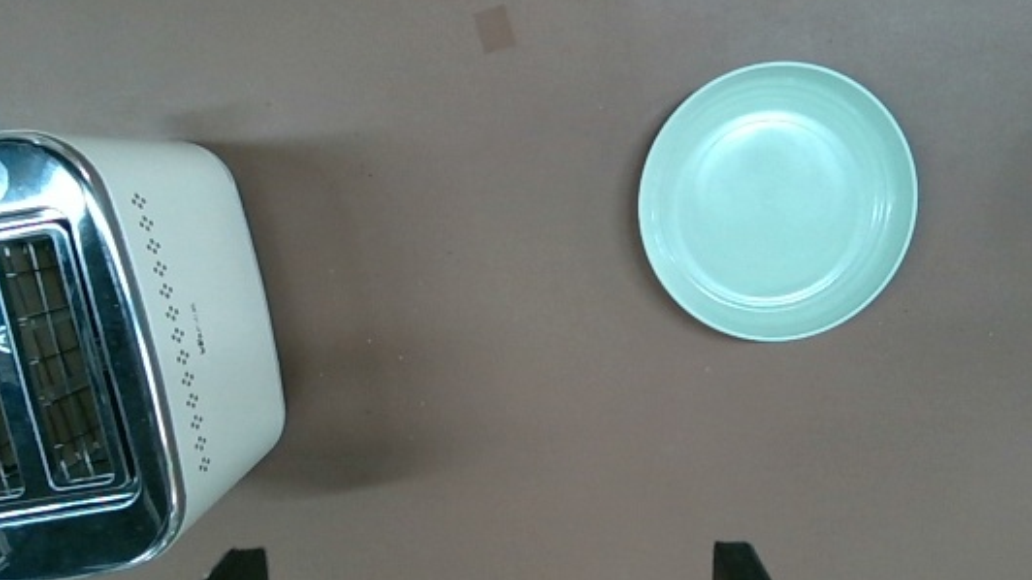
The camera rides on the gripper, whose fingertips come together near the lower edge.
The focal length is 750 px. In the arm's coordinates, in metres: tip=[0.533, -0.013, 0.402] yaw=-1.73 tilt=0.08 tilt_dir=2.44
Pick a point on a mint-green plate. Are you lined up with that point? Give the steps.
Mint-green plate: at (780, 173)
Where the gripper would land: (552, 276)
Error right in the picture: about 0.168 m
Error up in the picture: about 0.075 m
Picture right, in the arm's axes = (cos(yaw), sin(yaw)) = (cos(-1.73), sin(-1.73)) = (-0.159, -0.987)
Picture up, in the arm's axes = (-sin(yaw), cos(yaw)) = (0.987, -0.159)
Move = error right * picture right + error up * picture up = 0.168 * (-0.159, -0.987) + 0.075 * (0.987, -0.159) = (0.047, -0.178) m
Goal = tip + move = (0.533, -0.013) + (0.047, -0.178) = (0.580, -0.191) m
Distance to move = sqrt(0.047^2 + (-0.178)^2) = 0.184 m
Lined up (within 0.02 m)? 0.184 >= 0.02, so no
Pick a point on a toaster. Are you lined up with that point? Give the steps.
Toaster: at (99, 385)
Where the gripper would land: (552, 276)
Error right in the picture: about -0.237 m
Error up in the picture: about -0.028 m
Picture right, in the arm's axes = (cos(yaw), sin(yaw)) = (cos(-1.73), sin(-1.73)) = (-0.159, -0.987)
Picture up, in the arm's axes = (-sin(yaw), cos(yaw)) = (0.987, -0.159)
Move = error right * picture right + error up * picture up = -0.237 * (-0.159, -0.987) + (-0.028) * (0.987, -0.159) = (0.010, 0.238) m
Goal = tip + move = (0.533, -0.013) + (0.010, 0.238) = (0.543, 0.225) m
Distance to move = sqrt(0.010^2 + 0.238^2) = 0.238 m
Lined up (within 0.02 m)? 0.238 >= 0.02, so no
